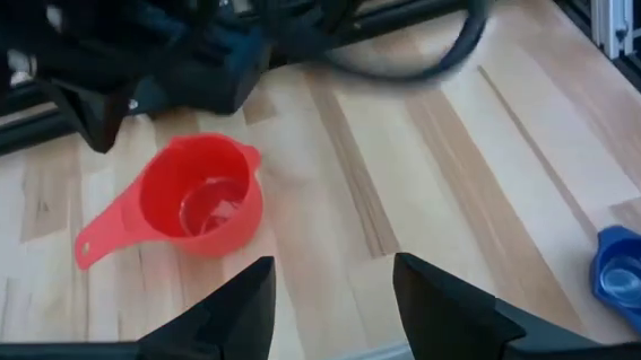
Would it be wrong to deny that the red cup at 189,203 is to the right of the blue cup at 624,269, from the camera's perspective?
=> no
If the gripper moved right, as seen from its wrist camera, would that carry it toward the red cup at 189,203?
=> no
